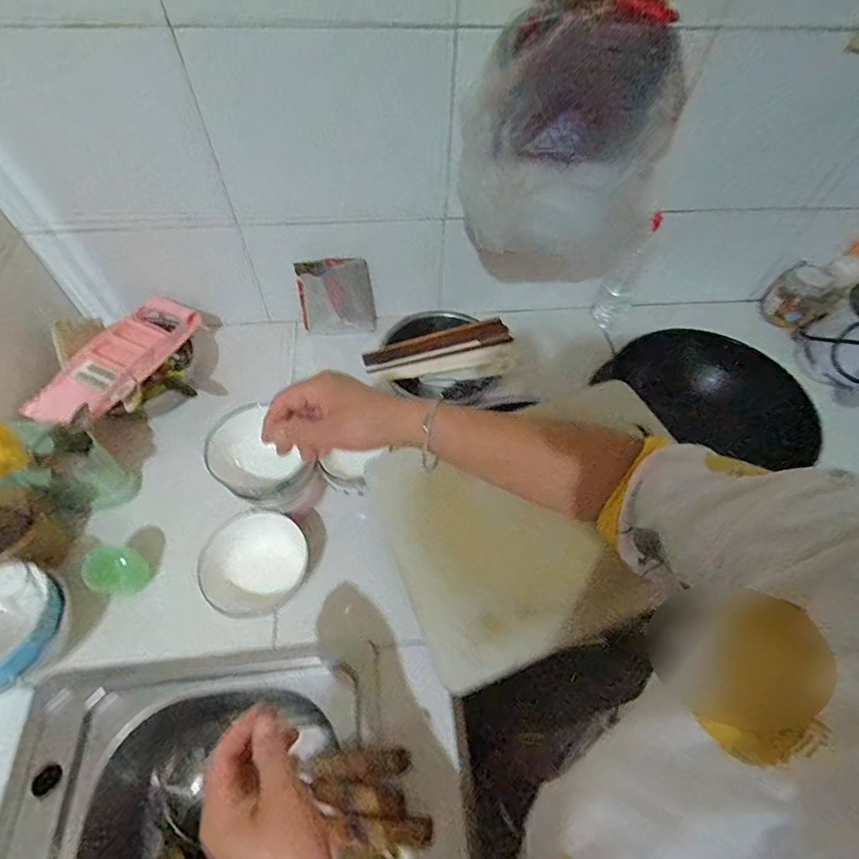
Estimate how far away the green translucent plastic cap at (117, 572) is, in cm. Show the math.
Endpoints: (80, 569), (154, 569)
Real size ≈ 9.5 cm
Size in the image = 154 − 80 = 74 px
Focal length ≈ 470 px
Distance from the camera = focal length × real size ÷ size in the image = 470 × 9.5 ÷ 74 = 60.3 cm
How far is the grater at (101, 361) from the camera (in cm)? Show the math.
Endpoints: (47, 424), (180, 303)
Real size ≈ 28.8 cm
Size in the image = √((180 − 47)² + (424 − 303)²) = 180 px
Distance from the camera = focal length × real size ÷ size in the image = 470 × 28.8 ÷ 180 = 75.2 cm
